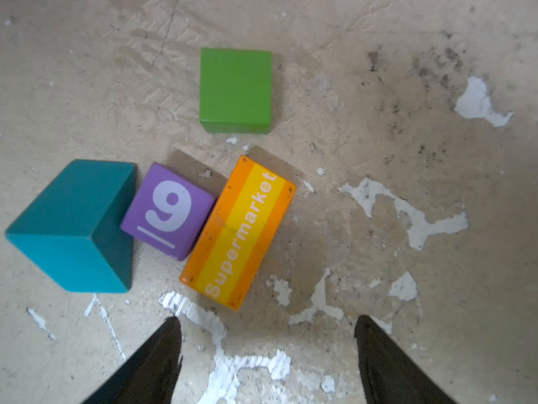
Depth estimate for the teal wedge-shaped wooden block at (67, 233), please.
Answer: Along the camera's viewing axis, the teal wedge-shaped wooden block at (67, 233) is 8.1 centimetres out.
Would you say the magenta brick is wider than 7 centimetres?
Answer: No
